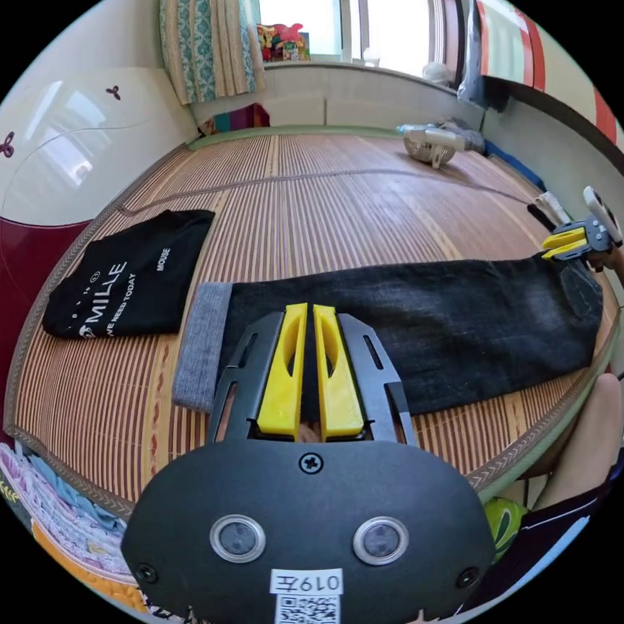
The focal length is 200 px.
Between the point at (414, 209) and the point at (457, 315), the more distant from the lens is the point at (414, 209).
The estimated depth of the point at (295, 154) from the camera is 35.5 in.
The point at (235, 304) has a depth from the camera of 13.3 in.
